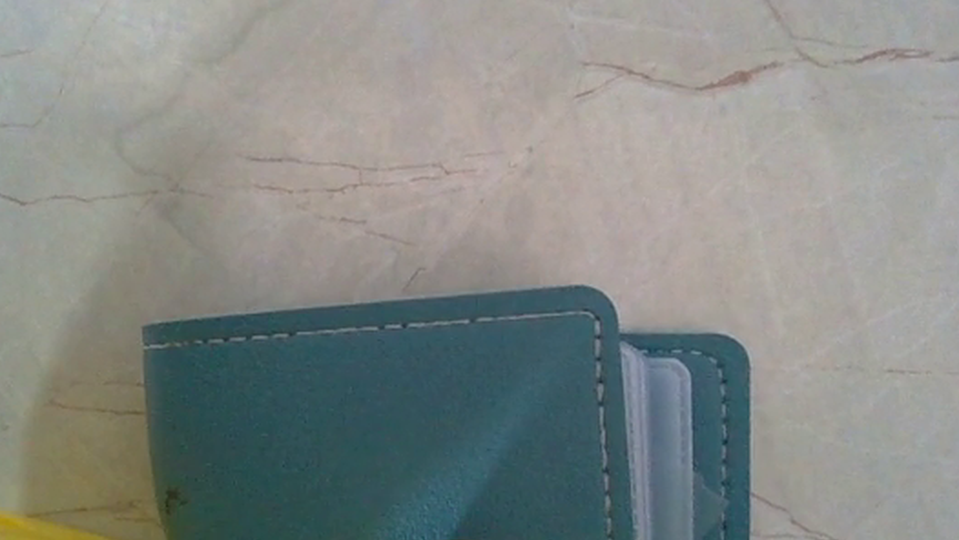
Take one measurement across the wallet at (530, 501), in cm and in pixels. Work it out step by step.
Actual span ≈ 8.2 cm
Opposite edges: (163, 518), (747, 491)
Apparent span = √((747 − 163)² + (518 − 491)²) = 585 px
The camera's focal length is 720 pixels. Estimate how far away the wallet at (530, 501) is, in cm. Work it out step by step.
Distance from the camera = focal length × actual span / apparent span = 720 × 8.2 / 585 = 10.1 cm
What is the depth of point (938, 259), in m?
0.108
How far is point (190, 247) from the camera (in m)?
0.111
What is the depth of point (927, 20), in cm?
10.7
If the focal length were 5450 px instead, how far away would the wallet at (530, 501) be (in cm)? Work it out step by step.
Distance from the camera = focal length × actual span / apparent span = 5450 × 8.2 / 585 = 76.4 cm
